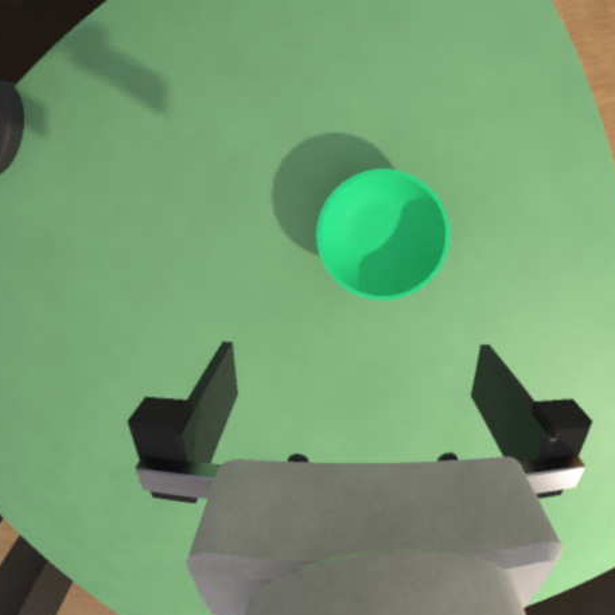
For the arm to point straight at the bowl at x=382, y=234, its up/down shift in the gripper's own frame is 3.0cm up.
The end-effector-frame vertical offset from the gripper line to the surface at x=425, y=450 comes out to 16.6cm down.
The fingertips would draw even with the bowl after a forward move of 13.7cm.
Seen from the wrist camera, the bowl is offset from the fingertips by 2.5cm to the right.
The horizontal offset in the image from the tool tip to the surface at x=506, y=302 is 12.6cm to the right.
